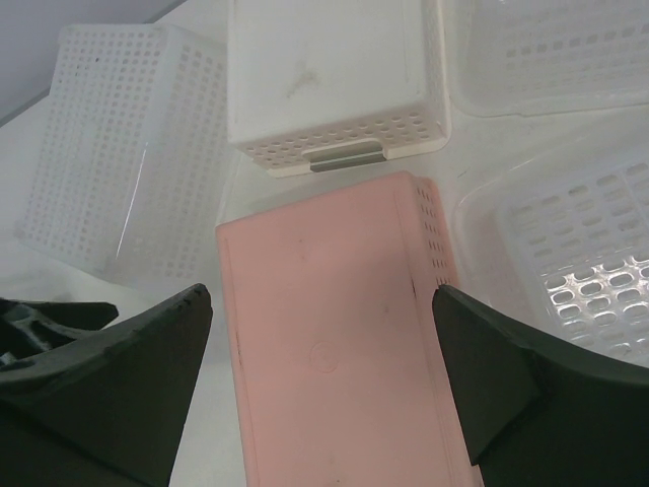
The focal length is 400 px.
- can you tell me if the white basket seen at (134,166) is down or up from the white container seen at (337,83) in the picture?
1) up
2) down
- 2
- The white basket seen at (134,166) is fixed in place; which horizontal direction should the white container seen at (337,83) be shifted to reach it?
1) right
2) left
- 2
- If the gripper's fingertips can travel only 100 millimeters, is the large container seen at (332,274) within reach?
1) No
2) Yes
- 1
